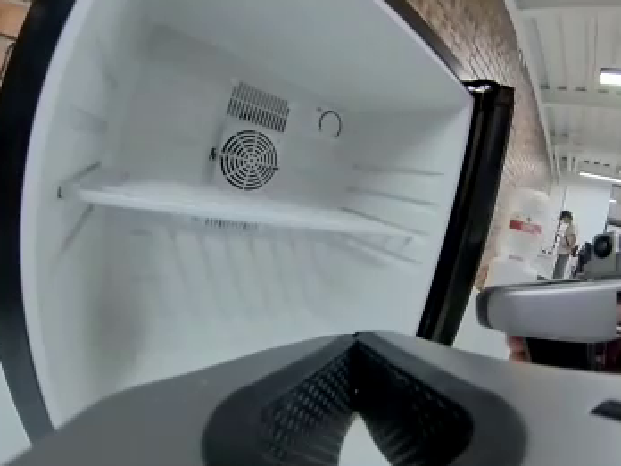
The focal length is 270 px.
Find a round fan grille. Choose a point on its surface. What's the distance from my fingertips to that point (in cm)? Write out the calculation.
Where the fingertips would meet: at (365, 329), depth ≈ 11.0 cm
Round fan grille: at (250, 161), depth ≈ 37.1 cm
Forward = object depth - fingertip depth = 37.1 - 11.0 = 26.1 cm
Right of the fingertips ≈ -14.6 cm
Down from the fingertips ≈ -11.6 cm
Straight-line distance = √(forward² + right² + down²) = √(26.1² + (-14.6)² + (-11.6)²) = 32.1 cm
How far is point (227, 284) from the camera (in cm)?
37.4
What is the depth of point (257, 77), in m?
0.338
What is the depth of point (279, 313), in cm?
43.1
